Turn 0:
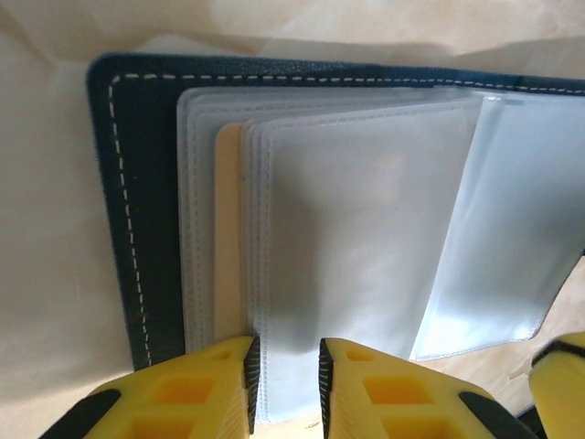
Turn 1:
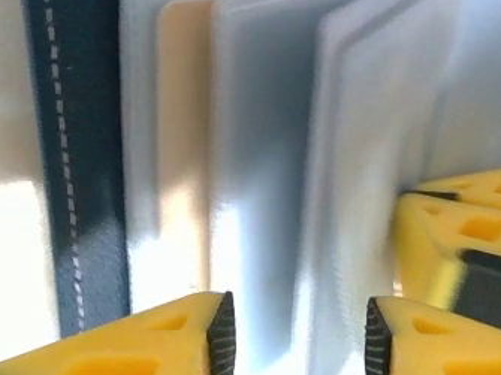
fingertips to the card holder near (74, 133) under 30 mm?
No.
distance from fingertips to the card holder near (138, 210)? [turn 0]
Looks like 53 mm.
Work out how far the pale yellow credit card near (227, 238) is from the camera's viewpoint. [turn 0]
The camera is 75 mm from the pale yellow credit card near (227, 238).
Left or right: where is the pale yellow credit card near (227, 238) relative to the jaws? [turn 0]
Left, as far as I can tell.
